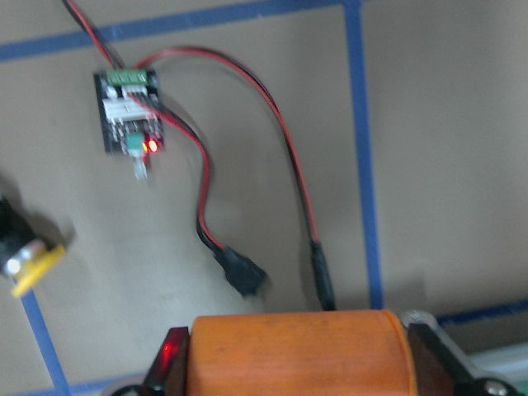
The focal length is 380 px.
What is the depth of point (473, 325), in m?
0.292
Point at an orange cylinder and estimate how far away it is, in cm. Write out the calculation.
Position in the image: (340, 352)
Edges: (189, 353), (410, 353)
Apparent size = 410 - 189 = 221 px
Actual size: about 6.9 cm
Depth = focal length * actual size / apparent size = 380 * 6.9 / 221 = 11.9 cm
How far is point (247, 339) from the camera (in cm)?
12.4
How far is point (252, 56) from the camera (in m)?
0.233
